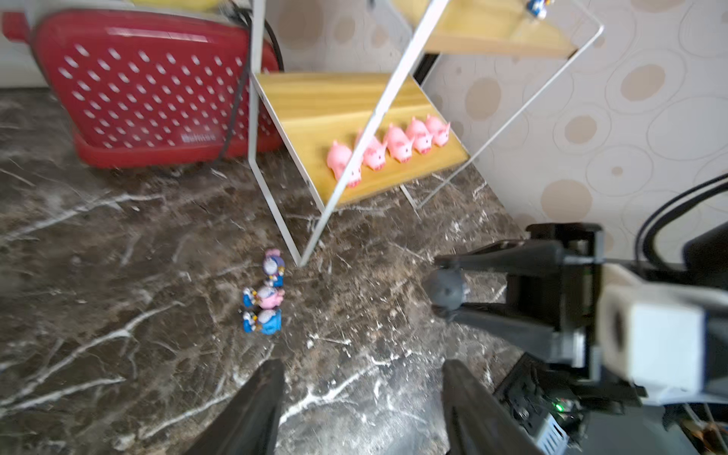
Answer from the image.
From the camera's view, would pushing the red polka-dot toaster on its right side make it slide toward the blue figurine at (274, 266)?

No.

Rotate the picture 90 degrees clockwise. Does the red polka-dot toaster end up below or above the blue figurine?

Above.

